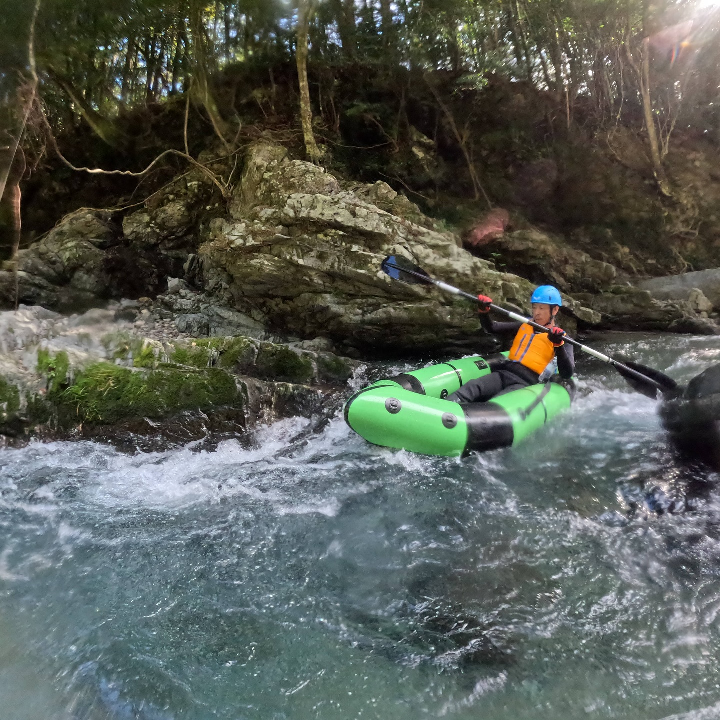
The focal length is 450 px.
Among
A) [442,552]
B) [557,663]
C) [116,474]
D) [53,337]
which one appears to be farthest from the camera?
[53,337]

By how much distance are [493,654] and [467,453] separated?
1732mm

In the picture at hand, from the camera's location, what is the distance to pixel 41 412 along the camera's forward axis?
149 inches

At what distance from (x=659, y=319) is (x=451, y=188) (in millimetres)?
4187

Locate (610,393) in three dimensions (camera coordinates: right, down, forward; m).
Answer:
(2.95, 0.39, 5.34)

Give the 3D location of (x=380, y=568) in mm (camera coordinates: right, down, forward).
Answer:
(118, 1212, 2641)

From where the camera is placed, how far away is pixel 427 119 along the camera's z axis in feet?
28.1

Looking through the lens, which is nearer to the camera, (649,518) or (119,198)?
(649,518)

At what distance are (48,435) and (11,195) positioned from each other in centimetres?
332

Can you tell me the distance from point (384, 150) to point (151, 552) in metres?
7.20

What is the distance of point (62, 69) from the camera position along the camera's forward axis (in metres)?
6.28

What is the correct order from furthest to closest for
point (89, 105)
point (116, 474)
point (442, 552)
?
1. point (89, 105)
2. point (116, 474)
3. point (442, 552)

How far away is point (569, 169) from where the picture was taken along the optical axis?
8883 millimetres

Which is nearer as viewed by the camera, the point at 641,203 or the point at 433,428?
the point at 433,428

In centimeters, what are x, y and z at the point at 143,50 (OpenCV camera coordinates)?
(-340, -486, 711)

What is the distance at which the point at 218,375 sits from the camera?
4219mm

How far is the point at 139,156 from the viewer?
7.86m

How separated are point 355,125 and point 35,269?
5536 millimetres

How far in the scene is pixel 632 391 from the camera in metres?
5.39

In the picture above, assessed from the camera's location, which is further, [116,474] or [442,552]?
[116,474]

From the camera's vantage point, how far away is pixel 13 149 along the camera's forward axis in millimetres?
4574

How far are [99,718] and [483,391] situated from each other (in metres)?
3.70

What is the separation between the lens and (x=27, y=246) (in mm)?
7023
